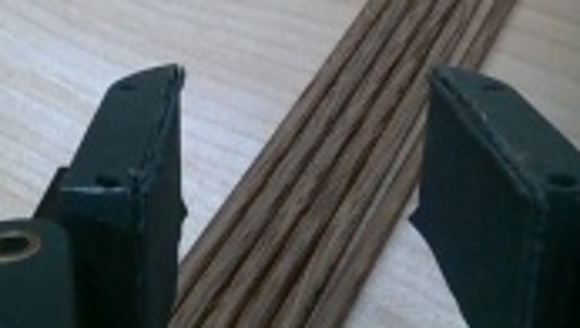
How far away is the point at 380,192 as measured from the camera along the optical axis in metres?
0.171

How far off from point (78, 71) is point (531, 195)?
0.469ft

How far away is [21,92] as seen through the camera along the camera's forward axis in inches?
7.43

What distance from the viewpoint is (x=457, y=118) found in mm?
92

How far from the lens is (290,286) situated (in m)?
0.161

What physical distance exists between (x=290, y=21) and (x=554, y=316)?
12.8 cm

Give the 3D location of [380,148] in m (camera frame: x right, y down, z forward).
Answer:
(0.021, -0.004, 0.171)

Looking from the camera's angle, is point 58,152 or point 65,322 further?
point 58,152

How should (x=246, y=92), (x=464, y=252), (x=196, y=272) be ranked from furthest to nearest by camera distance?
(x=246, y=92), (x=196, y=272), (x=464, y=252)

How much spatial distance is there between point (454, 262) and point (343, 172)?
2.99 inches

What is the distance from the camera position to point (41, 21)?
0.649ft

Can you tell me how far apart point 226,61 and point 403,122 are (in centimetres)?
4.9

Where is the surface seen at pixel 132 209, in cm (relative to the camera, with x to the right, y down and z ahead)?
(-1.6, 0.4, 7.4)

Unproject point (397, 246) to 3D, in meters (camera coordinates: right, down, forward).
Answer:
(0.023, 0.018, 0.166)

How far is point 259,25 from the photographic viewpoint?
0.192 meters

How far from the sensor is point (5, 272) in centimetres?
6.6

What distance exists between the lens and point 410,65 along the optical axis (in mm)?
180

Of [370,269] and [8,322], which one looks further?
[370,269]

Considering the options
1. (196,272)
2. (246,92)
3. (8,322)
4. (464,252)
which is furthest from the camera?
(246,92)

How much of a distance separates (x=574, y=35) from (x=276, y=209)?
0.087 m

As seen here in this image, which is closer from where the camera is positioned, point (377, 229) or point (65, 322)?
point (65, 322)

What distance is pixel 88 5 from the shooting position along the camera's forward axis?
0.199 meters
